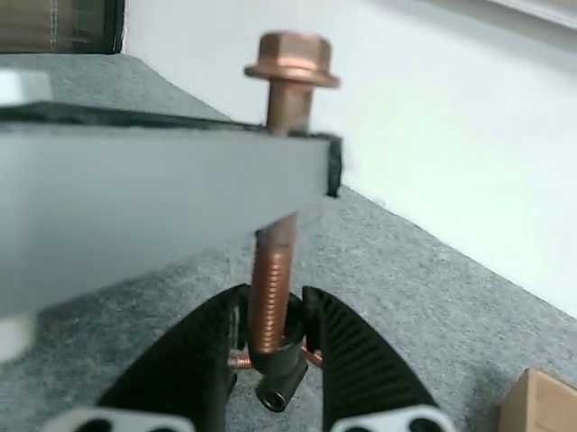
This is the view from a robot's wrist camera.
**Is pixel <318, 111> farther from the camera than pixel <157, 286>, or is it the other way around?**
pixel <318, 111>

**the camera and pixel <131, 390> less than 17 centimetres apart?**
yes

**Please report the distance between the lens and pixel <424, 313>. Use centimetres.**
35.3 centimetres

